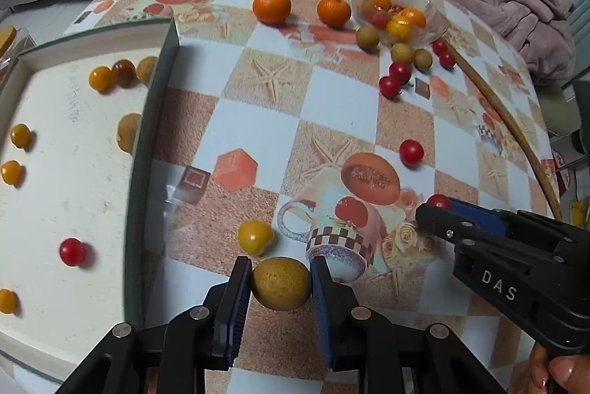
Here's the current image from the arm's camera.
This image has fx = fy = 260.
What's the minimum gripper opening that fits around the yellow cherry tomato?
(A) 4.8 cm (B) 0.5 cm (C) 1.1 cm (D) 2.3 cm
D
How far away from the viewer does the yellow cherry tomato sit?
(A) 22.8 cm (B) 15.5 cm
B
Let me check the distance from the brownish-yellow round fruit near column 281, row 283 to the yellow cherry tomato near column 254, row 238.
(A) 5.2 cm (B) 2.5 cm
A
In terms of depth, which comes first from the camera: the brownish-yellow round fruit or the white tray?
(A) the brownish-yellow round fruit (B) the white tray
A
